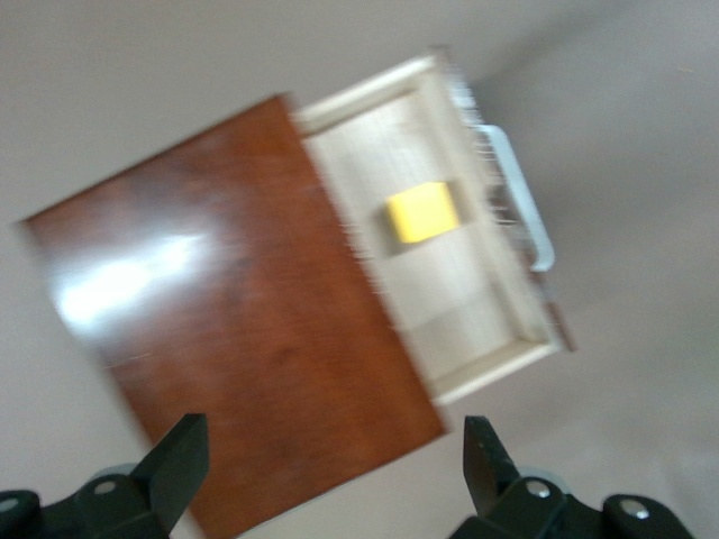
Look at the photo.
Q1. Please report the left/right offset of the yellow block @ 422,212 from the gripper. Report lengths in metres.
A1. My estimate is 0.069 m right.

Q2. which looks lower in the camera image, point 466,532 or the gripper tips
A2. In the camera image, point 466,532 appears lower than the gripper tips.

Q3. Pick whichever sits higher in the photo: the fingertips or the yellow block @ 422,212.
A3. In the photo, the yellow block @ 422,212 appears higher than the fingertips.

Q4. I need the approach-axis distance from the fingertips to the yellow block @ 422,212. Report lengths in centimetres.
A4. 28.0 cm ahead.

